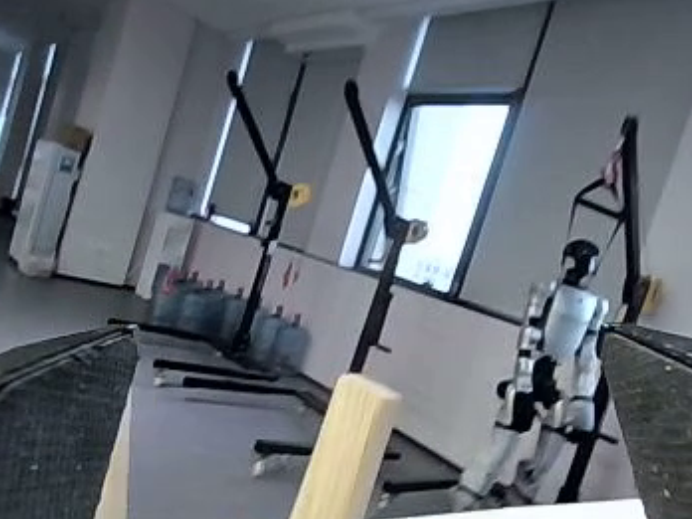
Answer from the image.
depth of the spot at (10, 398)
Answer in a sentence.
It's roughly 6.7 cm from the lens.
I'm wondering how far the spot at (675, 468) is from the spot at (10, 398). Tell me briefly.
Just about 7.8 cm.
Is the spot at (549, 518) nearer the camera than the spot at (100, 412) is?
no
Are the camera and the spot at (675, 468) separated by more than 5 cm?
yes
